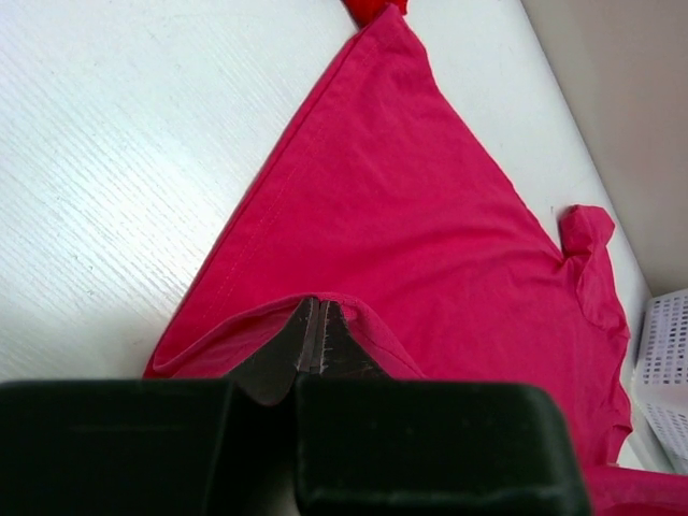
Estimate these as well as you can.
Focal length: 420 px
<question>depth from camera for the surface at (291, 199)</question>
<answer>around 27.3 centimeters</answer>
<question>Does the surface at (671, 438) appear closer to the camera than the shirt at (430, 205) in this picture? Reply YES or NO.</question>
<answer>NO</answer>
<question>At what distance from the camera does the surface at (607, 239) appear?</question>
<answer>around 59.5 centimeters</answer>
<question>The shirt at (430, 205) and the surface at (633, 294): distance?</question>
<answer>around 53.0 centimeters</answer>
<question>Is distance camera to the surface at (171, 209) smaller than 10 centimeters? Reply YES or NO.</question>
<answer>NO</answer>
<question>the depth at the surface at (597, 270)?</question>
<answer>around 57.0 centimeters</answer>
